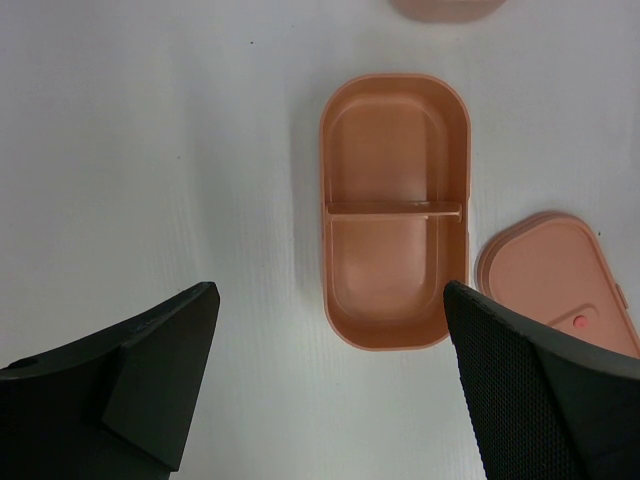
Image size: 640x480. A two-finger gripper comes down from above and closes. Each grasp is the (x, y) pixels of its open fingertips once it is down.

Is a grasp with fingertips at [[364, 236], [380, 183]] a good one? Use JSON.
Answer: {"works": true}

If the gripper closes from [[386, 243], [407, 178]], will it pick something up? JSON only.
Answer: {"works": true}

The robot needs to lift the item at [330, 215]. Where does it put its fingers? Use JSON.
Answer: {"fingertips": [[378, 178], [412, 240]]}

